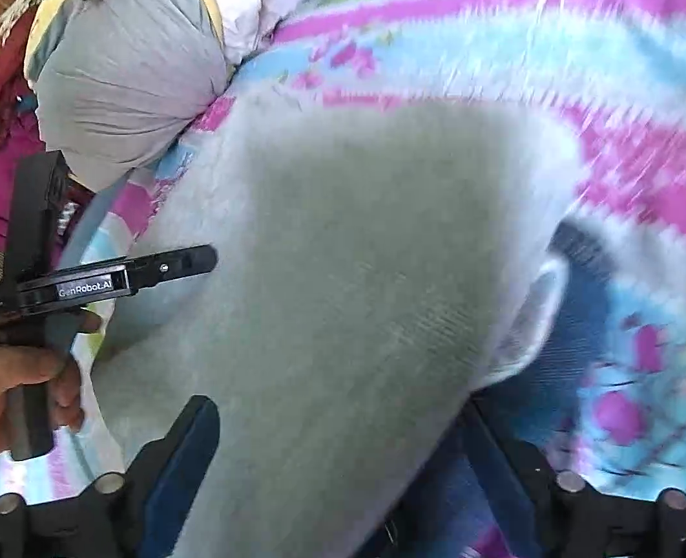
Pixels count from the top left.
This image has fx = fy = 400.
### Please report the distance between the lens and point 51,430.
201 millimeters

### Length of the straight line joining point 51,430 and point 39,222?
137 millimeters

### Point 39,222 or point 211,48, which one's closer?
Point 39,222

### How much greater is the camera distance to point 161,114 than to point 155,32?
96 millimeters

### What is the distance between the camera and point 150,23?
444 millimeters

